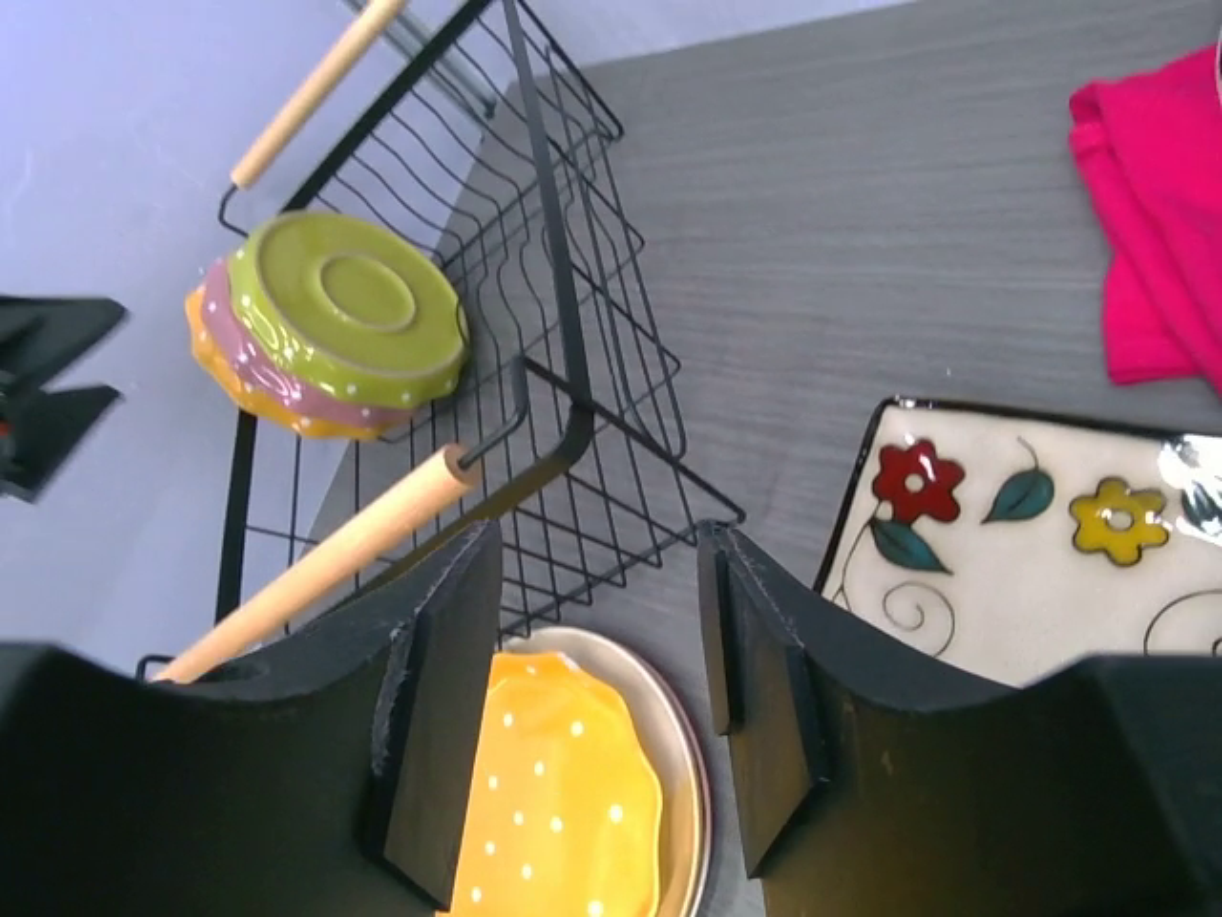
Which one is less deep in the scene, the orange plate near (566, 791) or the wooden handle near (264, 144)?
orange plate

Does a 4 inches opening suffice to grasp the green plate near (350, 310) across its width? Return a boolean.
False

